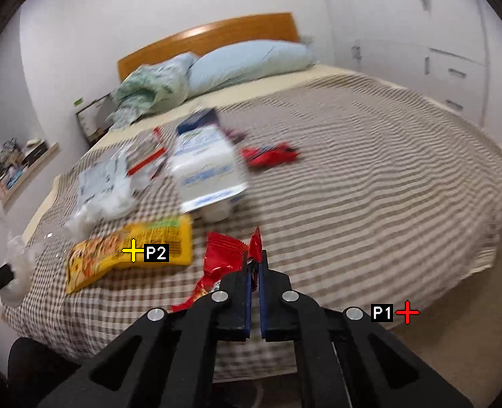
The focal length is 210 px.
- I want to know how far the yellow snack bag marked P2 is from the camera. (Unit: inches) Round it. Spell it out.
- Eight inches
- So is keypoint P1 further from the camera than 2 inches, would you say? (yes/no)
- Yes
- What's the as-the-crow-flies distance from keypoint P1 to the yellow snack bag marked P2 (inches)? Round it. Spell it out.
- Twelve inches
